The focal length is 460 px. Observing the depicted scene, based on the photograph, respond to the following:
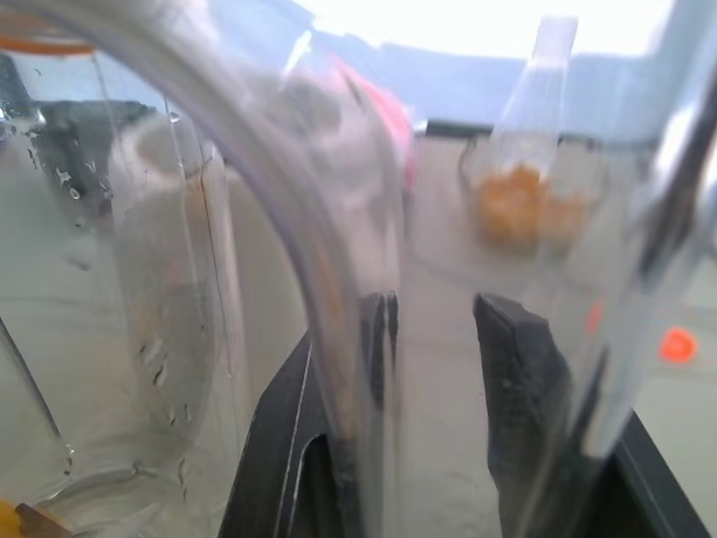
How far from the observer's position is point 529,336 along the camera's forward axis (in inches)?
2.92

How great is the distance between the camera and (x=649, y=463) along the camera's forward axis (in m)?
0.062

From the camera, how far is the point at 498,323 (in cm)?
7.9

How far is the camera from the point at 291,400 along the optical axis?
0.066 m

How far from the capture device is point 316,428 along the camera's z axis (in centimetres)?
6.5

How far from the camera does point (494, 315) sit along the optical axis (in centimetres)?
8.4
